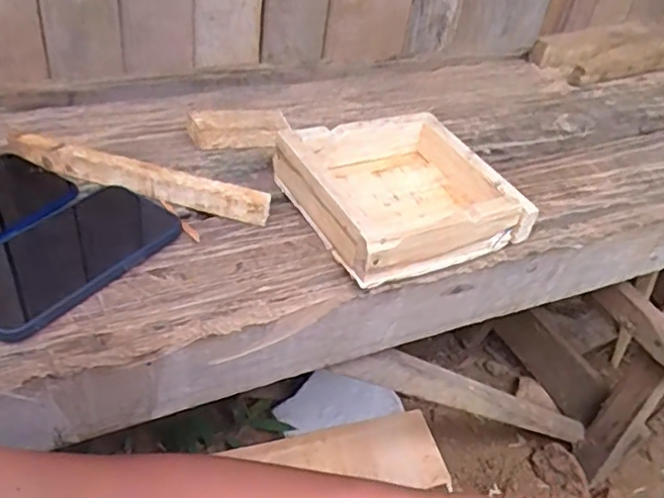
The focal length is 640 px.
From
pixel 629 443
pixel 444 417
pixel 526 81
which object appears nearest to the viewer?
pixel 526 81

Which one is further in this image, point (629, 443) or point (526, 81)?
point (629, 443)

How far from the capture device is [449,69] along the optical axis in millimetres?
770

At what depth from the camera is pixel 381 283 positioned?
44.8 centimetres

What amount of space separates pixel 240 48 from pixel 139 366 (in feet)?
1.577

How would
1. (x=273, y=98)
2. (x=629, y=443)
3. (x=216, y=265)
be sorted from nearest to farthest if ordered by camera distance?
1. (x=216, y=265)
2. (x=273, y=98)
3. (x=629, y=443)

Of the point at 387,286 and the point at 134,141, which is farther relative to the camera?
the point at 134,141

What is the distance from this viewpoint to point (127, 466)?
1.164ft

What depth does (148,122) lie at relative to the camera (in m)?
0.587

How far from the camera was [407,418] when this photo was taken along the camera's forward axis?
1.019 metres

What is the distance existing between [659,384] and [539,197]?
0.513 m

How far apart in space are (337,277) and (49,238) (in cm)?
54.0

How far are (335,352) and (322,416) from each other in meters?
0.600

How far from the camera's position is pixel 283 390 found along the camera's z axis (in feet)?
3.552

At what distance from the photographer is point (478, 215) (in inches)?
17.94

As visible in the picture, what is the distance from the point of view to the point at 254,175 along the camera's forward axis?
21.13 inches

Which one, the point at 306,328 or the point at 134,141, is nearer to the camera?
the point at 306,328

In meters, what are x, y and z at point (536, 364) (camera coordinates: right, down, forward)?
(0.370, 0.210, 1.152)

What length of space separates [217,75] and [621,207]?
412mm

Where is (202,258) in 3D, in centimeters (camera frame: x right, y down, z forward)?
(-9.1, 0.7, 44.7)

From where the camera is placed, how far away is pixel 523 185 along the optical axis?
1.899 feet

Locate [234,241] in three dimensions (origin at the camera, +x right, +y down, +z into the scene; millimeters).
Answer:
(-71, -5, 465)

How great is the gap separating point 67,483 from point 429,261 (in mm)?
273
